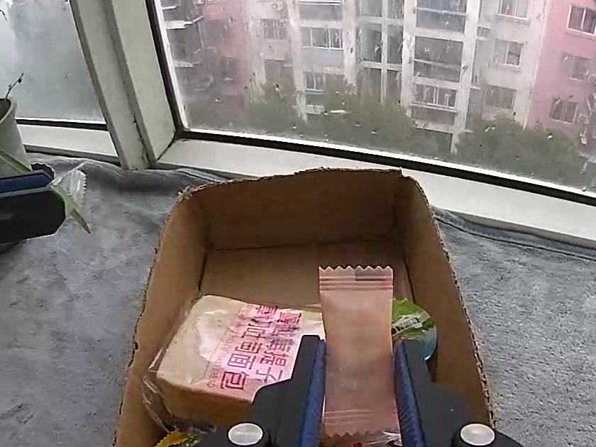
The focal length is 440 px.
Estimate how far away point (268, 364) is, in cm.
20.8
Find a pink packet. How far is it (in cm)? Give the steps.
Position in the image: (353, 293)
Edges: (355, 267), (360, 433)
Apparent size = √((360 - 355)² + (433 - 267)²) = 166 px
Real size ≈ 4.8 cm
Depth = focal length · real size / apparent size = 440 · 4.8 / 166 = 12.7 cm
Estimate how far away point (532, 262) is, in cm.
32.5
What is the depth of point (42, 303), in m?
0.301
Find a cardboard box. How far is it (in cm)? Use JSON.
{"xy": [243, 238], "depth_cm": 33.0}
